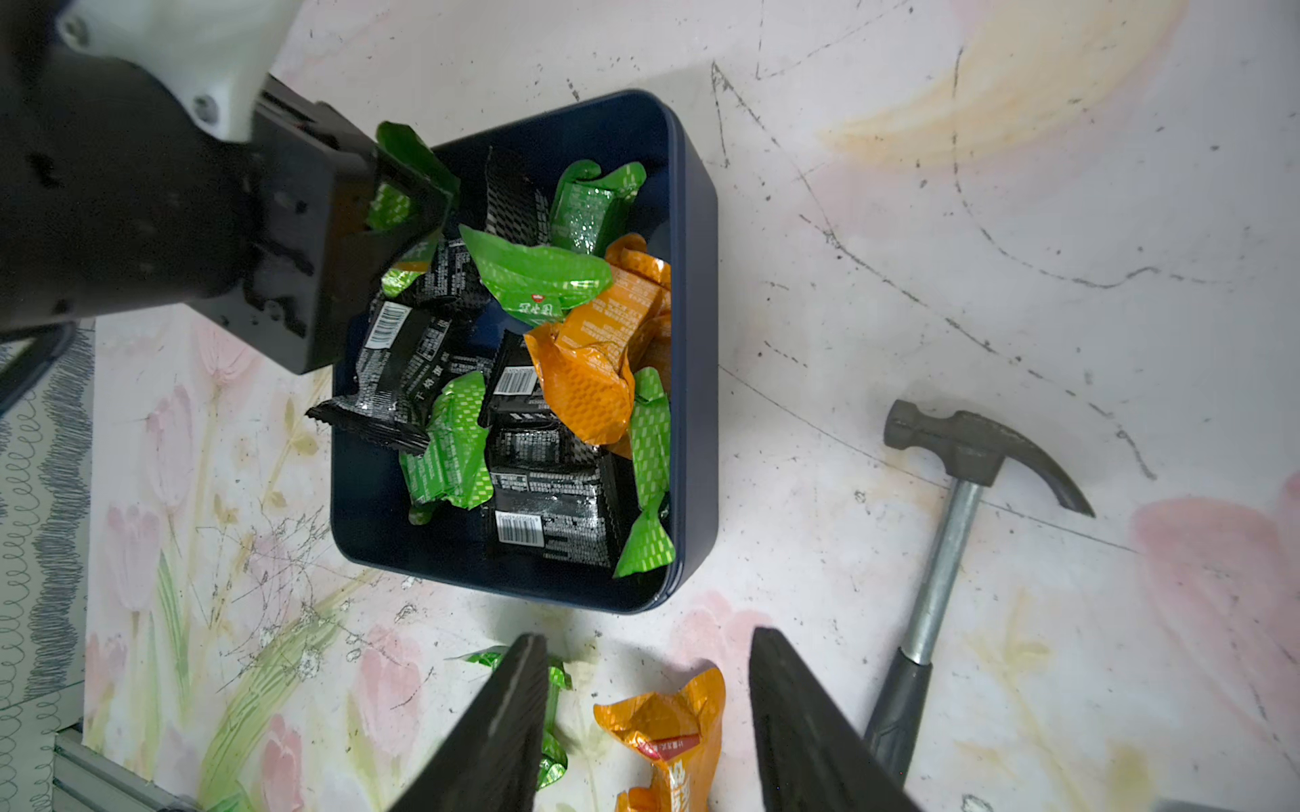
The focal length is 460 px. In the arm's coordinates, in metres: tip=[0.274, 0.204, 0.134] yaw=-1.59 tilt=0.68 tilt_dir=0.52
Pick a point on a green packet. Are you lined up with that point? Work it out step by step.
Green packet: at (544, 280)
Going straight down, the gripper lands at: (749, 548)
Gap right in the image ≈ -0.069 m
Gap up in the image ≈ 0.105 m
Image right, in the arm's axes = (cos(yaw), sin(yaw)) = (cos(-1.59), sin(-1.59)) = (-0.019, -1.000)
Image up, in the arm's axes = (-sin(yaw), cos(yaw)) = (1.000, -0.019)
Move = gap right * image right + gap up * image up = -0.069 * (-0.019, -1.000) + 0.105 * (1.000, -0.019) = (0.106, 0.067) m
New position = tip + move = (0.274, 0.204) + (0.106, 0.067) = (0.380, 0.271) m
Length of the move = sqrt(0.106^2 + 0.067^2) = 0.125 m
Lined up (within 0.02 m)? 0.125 >= 0.02, so no
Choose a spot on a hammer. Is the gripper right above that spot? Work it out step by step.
Hammer: at (972, 444)
Going straight down, the gripper lands at: (749, 548)
Gap right in the image ≈ 0.083 m
Gap up in the image ≈ 0.044 m
Image right, in the arm's axes = (cos(yaw), sin(yaw)) = (cos(-1.59), sin(-1.59)) = (-0.019, -1.000)
Image up, in the arm's axes = (-sin(yaw), cos(yaw)) = (1.000, -0.019)
Move = gap right * image right + gap up * image up = 0.083 * (-0.019, -1.000) + 0.044 * (1.000, -0.019) = (0.042, -0.084) m
New position = tip + move = (0.274, 0.204) + (0.042, -0.084) = (0.316, 0.120) m
Length of the move = sqrt(0.042^2 + (-0.084)^2) = 0.094 m
Lined up (within 0.02 m)? 0.094 >= 0.02, so no
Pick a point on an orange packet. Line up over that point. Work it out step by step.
Orange packet: at (670, 729)
Going straight down, the gripper lands at: (749, 548)
Gap right in the image ≈ -0.032 m
Gap up in the image ≈ -0.070 m
Image right, in the arm's axes = (cos(yaw), sin(yaw)) = (cos(-1.59), sin(-1.59)) = (-0.019, -1.000)
Image up, in the arm's axes = (-sin(yaw), cos(yaw)) = (1.000, -0.019)
Move = gap right * image right + gap up * image up = -0.032 * (-0.019, -1.000) + (-0.070) * (1.000, -0.019) = (-0.069, 0.033) m
New position = tip + move = (0.274, 0.204) + (-0.069, 0.033) = (0.205, 0.237) m
Length of the move = sqrt((-0.069)^2 + 0.033^2) = 0.076 m
Lined up already (within 0.02 m)? 0.076 >= 0.02, so no
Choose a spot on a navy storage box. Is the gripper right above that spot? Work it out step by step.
Navy storage box: at (620, 128)
Going straight down, the gripper lands at: (749, 548)
Gap right in the image ≈ -0.041 m
Gap up in the image ≈ 0.167 m
Image right, in the arm's axes = (cos(yaw), sin(yaw)) = (cos(-1.59), sin(-1.59)) = (-0.019, -1.000)
Image up, in the arm's axes = (-sin(yaw), cos(yaw)) = (1.000, -0.019)
Move = gap right * image right + gap up * image up = -0.041 * (-0.019, -1.000) + 0.167 * (1.000, -0.019) = (0.168, 0.038) m
New position = tip + move = (0.274, 0.204) + (0.168, 0.038) = (0.442, 0.242) m
Length of the move = sqrt(0.168^2 + 0.038^2) = 0.172 m
Lined up (within 0.02 m)? 0.172 >= 0.02, so no
